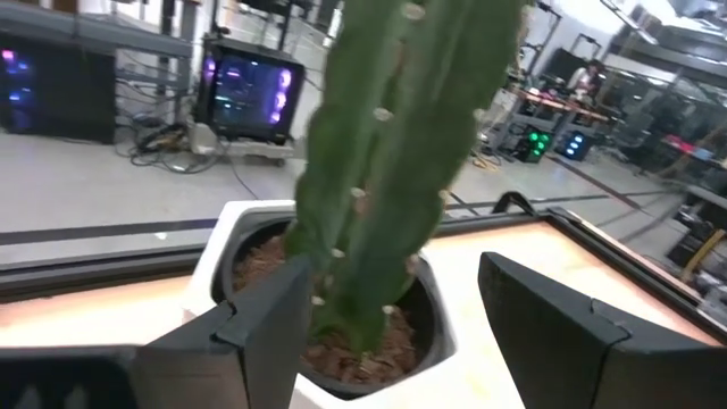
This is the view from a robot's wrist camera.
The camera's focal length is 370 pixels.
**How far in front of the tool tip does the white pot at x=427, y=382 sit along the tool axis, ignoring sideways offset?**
2.2 centimetres

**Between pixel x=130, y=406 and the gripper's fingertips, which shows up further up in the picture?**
the gripper's fingertips

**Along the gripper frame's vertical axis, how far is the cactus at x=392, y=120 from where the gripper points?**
up: 4.1 centimetres

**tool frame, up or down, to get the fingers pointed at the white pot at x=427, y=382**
down

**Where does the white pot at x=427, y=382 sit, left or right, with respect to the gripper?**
right

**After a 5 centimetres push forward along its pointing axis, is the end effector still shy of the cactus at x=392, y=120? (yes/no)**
no

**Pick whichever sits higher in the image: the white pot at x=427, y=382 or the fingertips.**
the fingertips

